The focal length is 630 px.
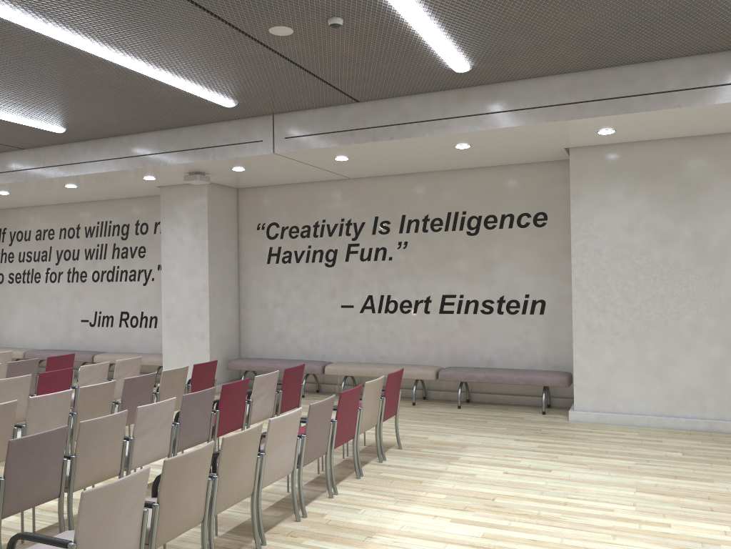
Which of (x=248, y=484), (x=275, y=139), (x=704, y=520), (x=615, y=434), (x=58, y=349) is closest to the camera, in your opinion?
(x=248, y=484)

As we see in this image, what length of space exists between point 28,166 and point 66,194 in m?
1.69

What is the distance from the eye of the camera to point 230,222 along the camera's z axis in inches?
435

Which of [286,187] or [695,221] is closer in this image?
[695,221]

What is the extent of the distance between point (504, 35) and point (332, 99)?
2515 mm

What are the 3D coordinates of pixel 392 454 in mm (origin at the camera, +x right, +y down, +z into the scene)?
(291, 1901, 6698)

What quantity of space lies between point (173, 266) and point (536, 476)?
23.5ft

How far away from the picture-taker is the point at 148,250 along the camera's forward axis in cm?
1208

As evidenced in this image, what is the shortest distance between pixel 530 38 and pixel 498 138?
187 centimetres

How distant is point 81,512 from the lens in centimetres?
298

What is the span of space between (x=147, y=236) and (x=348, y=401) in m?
7.84

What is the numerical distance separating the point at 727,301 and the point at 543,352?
98.9 inches

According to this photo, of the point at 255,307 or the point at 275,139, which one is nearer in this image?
the point at 275,139

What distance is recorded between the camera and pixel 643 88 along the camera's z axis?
639 cm

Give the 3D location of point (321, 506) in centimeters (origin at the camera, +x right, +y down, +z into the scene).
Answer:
(-36, 190, 521)

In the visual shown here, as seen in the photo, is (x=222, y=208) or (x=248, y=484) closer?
(x=248, y=484)

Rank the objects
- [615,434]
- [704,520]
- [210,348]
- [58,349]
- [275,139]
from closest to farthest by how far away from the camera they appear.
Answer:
[704,520], [615,434], [275,139], [210,348], [58,349]

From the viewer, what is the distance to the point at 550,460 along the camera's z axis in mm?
6397

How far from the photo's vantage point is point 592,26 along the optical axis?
5.45m

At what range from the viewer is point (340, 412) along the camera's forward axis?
218 inches

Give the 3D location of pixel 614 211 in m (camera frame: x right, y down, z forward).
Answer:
(3.12, -0.79, 7.93)

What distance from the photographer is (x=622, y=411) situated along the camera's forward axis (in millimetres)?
7903

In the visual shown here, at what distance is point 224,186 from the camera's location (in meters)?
10.9
